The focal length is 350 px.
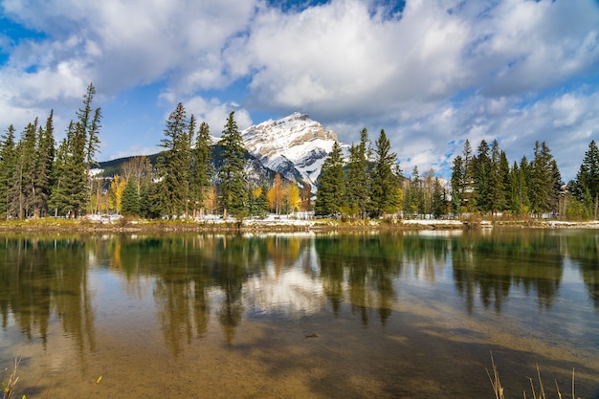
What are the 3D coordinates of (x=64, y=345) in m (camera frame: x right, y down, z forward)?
(-5.75, 3.58, 8.52)

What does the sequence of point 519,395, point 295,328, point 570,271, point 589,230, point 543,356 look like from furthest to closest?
point 589,230, point 570,271, point 295,328, point 543,356, point 519,395

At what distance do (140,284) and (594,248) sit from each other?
3838cm

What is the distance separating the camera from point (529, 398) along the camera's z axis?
20.4 ft

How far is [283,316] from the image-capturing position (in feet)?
36.7

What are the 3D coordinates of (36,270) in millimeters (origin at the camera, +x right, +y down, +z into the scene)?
(-14415, 3886, 19125)

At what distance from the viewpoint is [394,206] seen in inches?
2948

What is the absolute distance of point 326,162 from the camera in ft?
237

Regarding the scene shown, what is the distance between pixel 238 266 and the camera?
2122 centimetres

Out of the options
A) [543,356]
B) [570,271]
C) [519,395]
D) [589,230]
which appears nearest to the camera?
[519,395]

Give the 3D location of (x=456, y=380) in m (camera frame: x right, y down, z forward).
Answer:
(3.11, 3.57, 6.89)

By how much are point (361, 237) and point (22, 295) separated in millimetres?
37020

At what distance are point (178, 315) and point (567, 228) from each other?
3304 inches

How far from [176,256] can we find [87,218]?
1585 inches

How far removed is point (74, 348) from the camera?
27.4ft

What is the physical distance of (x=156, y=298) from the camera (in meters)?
13.3

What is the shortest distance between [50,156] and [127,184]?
556 inches

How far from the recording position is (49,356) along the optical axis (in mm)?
7902

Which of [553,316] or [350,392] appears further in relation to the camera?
[553,316]

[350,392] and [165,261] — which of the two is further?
[165,261]

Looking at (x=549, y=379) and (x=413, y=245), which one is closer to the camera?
(x=549, y=379)

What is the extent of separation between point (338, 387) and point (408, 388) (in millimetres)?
1299

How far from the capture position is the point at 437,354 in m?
8.16
